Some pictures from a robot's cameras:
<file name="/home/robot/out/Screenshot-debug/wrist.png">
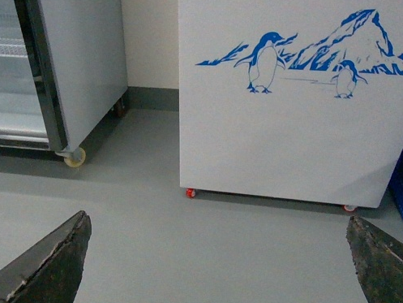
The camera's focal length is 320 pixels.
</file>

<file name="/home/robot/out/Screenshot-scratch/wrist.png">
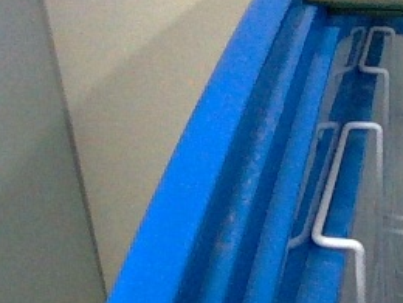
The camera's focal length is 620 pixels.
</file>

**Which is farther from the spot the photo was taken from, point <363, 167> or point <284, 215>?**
The more distant is point <363, 167>.

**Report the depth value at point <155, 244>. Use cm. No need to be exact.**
Depth: 21 cm.

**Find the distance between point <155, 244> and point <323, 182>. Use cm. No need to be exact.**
Approximately 14 cm.

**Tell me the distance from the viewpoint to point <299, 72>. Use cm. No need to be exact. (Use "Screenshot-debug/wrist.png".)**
It's about 68 cm away.

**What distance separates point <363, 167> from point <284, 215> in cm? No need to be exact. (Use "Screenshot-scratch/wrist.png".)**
Approximately 10 cm.

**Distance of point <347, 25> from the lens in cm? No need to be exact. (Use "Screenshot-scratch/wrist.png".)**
Point <347, 25> sits about 40 cm away.

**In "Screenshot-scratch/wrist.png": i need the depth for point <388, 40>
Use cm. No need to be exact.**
56 cm.

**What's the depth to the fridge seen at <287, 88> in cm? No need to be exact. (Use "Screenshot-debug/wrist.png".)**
Somewhere near 70 cm.

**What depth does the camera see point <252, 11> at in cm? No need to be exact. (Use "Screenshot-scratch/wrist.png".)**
Approximately 35 cm.

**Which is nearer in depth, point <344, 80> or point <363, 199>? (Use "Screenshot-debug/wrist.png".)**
That's point <344, 80>.

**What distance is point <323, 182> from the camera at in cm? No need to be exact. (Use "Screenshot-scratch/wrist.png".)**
About 32 cm from the camera.

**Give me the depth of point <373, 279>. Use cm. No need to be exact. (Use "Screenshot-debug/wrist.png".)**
About 9 cm from the camera.

